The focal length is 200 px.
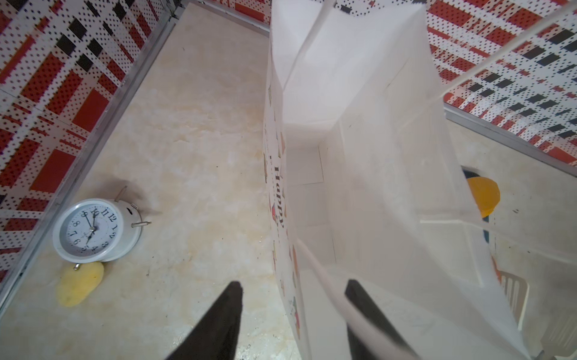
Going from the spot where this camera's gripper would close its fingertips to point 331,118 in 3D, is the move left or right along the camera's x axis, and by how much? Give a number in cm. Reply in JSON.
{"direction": "right", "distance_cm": 5.4}

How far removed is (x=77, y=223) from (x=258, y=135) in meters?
0.29

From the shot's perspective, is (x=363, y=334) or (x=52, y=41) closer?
(x=363, y=334)

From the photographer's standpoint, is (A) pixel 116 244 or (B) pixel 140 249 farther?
(B) pixel 140 249

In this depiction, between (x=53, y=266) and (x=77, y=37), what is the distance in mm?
327

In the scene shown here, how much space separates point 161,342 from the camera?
30.0 centimetres

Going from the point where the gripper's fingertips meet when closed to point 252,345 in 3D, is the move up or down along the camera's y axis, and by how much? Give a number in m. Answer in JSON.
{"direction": "down", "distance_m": 0.196}

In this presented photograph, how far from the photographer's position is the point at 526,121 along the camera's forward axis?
48.6 cm

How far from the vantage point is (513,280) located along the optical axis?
1.337ft

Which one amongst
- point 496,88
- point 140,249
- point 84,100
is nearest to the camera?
point 140,249

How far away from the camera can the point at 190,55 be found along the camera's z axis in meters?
0.40

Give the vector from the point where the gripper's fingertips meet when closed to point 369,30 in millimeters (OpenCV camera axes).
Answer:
(56, -150, 52)

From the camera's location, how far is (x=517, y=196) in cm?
45.4

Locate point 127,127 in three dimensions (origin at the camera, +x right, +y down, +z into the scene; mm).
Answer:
(-290, -82, 354)

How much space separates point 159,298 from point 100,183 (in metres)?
0.20

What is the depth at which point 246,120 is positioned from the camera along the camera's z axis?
39.0 centimetres

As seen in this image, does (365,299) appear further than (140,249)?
No

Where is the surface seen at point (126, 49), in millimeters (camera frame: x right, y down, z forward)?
(-332, -238, 402)

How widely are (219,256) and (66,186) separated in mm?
298

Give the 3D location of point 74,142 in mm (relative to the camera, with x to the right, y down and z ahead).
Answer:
(-391, -60, 362)

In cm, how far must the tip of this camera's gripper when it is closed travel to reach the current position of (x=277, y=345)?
30.5

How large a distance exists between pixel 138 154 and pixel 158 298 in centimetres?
22.1

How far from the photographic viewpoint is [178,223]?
33.6 cm

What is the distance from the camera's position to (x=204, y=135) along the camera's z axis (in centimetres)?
37.2

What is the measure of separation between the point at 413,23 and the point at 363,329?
17.4 cm

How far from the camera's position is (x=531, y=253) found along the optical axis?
0.43m

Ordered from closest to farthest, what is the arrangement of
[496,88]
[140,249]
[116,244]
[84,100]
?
[116,244], [140,249], [84,100], [496,88]
